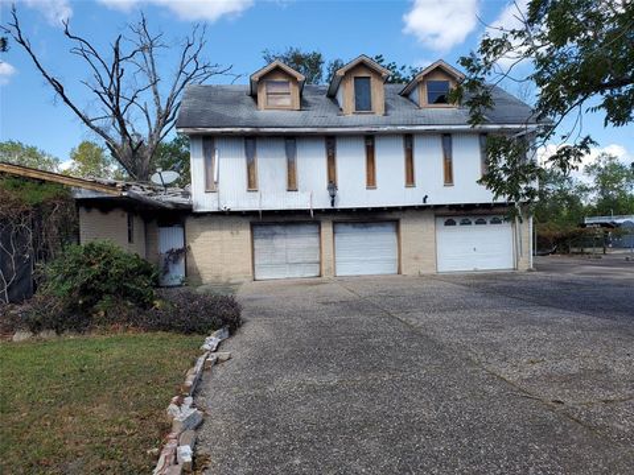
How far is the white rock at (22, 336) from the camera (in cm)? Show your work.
Opposite edges: (12, 337), (33, 334)
Real size ≈ 32.4 cm
Size in pixels = sqrt((33 - 12)^2 + (337 - 334)^2) = 21 px
Focal length ≈ 520 px
Depth = focal length * real size / size in pixels = 520 * 32.4 / 21 = 802.3 cm
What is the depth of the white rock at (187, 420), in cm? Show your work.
Opposite edges: (172, 422), (203, 417)
Real size ≈ 25.3 cm
Size in pixels = sqrt((203 - 172)^2 + (422 - 417)^2) = 31 px
Depth = focal length * real size / size in pixels = 520 * 25.3 / 31 = 424.4 cm
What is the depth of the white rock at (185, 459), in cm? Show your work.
Opposite edges: (186, 444), (186, 470)
Real size ≈ 17.9 cm
Size in pixels = 470 - 444 = 26 px
Depth = focal length * real size / size in pixels = 520 * 17.9 / 26 = 358.0 cm
